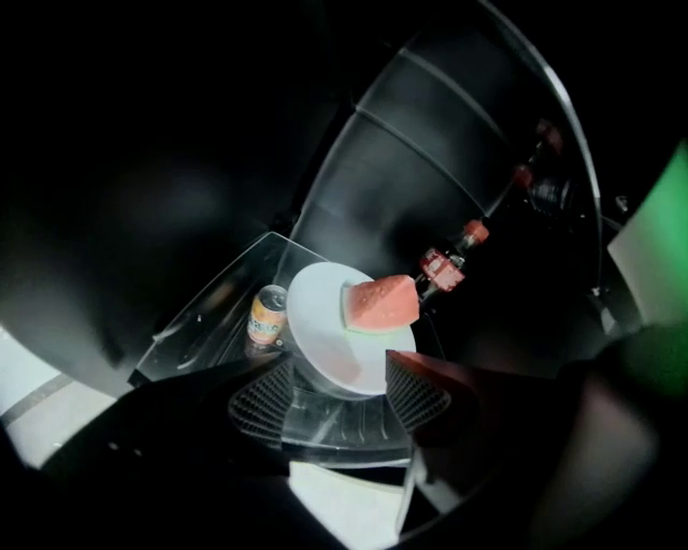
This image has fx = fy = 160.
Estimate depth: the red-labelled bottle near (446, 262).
7.2 inches
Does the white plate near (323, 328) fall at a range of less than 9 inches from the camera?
Yes
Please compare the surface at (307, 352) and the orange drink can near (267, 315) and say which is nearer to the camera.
The surface at (307, 352)
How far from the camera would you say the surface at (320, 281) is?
6.5 inches
